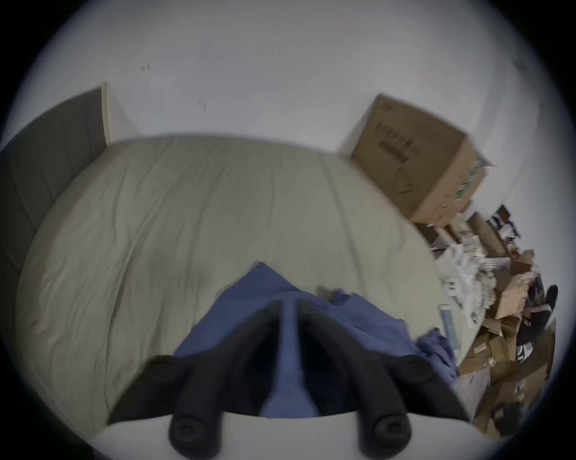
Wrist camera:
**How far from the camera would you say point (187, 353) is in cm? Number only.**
17.0

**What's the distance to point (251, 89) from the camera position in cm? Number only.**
61.1

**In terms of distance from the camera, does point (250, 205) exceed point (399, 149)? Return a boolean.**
False

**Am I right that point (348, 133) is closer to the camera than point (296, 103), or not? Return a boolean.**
False

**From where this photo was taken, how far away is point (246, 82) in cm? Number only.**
57.7

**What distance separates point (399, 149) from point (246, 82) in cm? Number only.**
79.5

